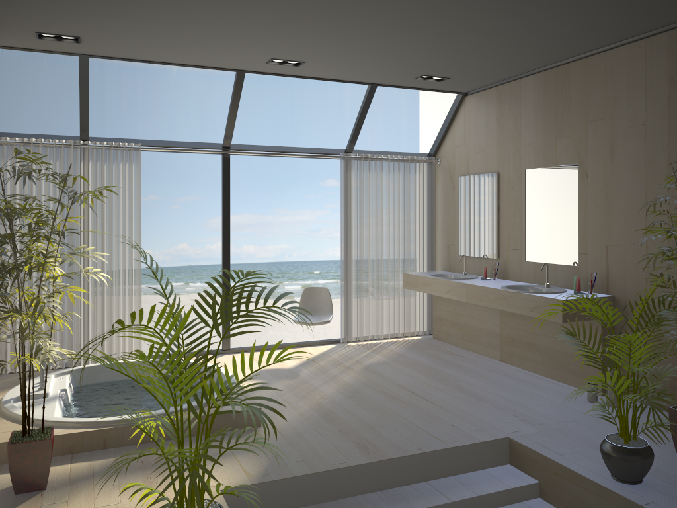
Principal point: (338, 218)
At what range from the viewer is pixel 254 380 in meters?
5.01

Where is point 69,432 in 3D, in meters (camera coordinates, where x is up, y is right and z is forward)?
(-1.26, -1.59, 3.46)

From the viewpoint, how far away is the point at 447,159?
673cm

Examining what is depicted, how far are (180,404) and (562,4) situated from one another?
10.8ft

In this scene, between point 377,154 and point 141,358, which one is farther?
point 377,154

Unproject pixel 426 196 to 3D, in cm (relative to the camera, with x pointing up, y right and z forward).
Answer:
(26, 102, 683)

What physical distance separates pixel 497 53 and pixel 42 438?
166 inches

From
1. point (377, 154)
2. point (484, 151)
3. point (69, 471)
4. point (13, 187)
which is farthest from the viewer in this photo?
point (377, 154)

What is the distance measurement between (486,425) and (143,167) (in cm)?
1337

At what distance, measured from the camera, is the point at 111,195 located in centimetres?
545

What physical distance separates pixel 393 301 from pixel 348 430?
290 centimetres

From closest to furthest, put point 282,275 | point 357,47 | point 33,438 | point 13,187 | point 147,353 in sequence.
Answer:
1. point 33,438
2. point 357,47
3. point 13,187
4. point 147,353
5. point 282,275

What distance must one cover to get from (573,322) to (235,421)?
9.26 feet

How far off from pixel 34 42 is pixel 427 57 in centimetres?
314

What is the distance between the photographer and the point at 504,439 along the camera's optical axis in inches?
145

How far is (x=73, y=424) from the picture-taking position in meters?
3.54

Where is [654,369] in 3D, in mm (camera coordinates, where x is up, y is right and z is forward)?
(-1099, 2310, 4273)

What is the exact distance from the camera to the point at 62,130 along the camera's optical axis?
47.5ft

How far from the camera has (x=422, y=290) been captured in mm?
6215

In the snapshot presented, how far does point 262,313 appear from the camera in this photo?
2.32 m

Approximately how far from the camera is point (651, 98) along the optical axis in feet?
14.1

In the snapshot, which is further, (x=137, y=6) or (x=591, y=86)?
(x=591, y=86)

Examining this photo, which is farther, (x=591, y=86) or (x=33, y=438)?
(x=591, y=86)
